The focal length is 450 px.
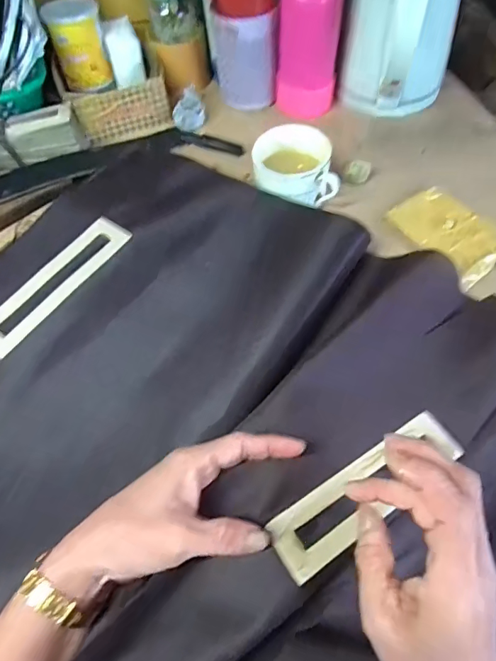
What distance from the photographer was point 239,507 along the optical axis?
0.318m

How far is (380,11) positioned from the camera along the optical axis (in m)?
0.515

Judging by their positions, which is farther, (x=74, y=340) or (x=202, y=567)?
(x=74, y=340)

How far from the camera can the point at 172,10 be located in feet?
1.954

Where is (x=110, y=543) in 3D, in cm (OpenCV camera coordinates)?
(-8.1, 12.6, 27.4)

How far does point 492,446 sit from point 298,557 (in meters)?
0.189

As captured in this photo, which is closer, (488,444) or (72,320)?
(488,444)

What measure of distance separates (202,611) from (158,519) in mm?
73

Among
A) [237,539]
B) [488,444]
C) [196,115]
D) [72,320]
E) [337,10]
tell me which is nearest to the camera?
[237,539]

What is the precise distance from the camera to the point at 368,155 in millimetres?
565

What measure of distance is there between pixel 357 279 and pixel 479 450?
0.620 feet

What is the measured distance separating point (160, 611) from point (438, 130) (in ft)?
2.029

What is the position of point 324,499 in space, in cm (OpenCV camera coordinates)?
(5.4, 12.0, 32.2)

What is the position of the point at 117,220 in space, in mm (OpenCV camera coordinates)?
(-134, -113, 466)

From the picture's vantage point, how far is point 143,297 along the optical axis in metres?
0.418

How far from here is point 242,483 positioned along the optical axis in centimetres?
32.2

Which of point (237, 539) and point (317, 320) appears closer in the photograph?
point (237, 539)

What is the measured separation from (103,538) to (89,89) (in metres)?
0.588

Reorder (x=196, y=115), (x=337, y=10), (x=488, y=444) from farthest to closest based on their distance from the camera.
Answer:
(x=196, y=115) → (x=337, y=10) → (x=488, y=444)

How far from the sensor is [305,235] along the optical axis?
46.2 centimetres

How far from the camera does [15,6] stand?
549mm

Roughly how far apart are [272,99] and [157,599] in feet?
2.024

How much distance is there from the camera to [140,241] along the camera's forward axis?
0.447 m
